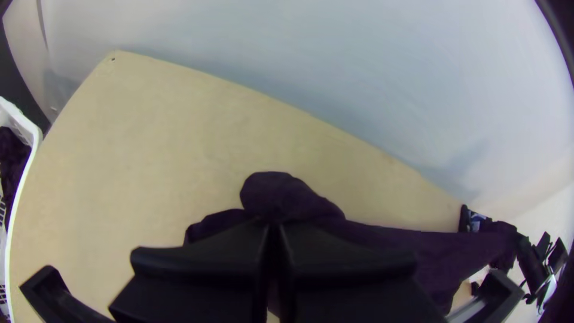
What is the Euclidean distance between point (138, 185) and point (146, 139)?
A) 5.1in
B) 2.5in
B
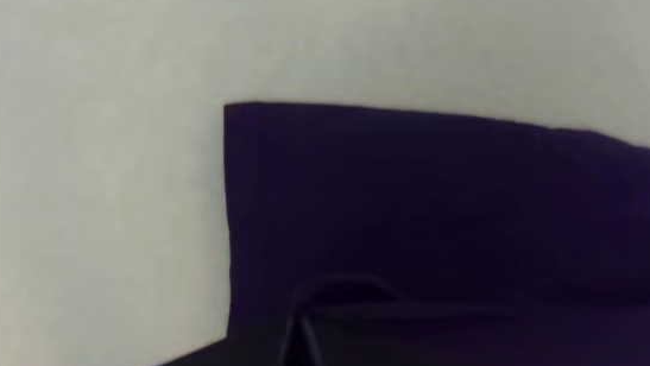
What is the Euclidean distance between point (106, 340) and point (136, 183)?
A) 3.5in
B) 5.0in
A
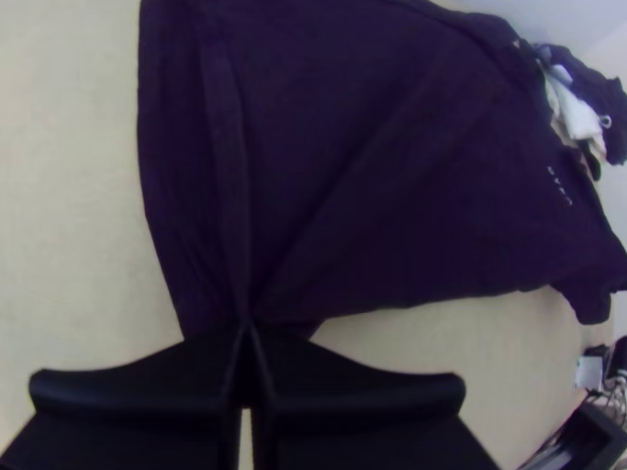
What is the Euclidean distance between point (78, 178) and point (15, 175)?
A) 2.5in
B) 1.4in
A
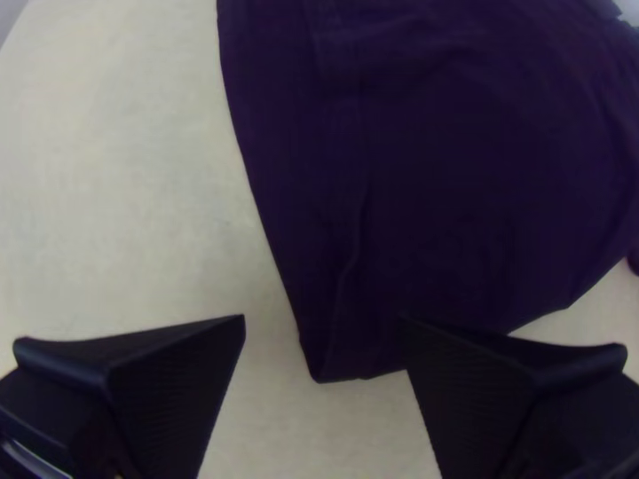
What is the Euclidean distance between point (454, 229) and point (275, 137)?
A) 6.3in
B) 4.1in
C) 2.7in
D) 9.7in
B
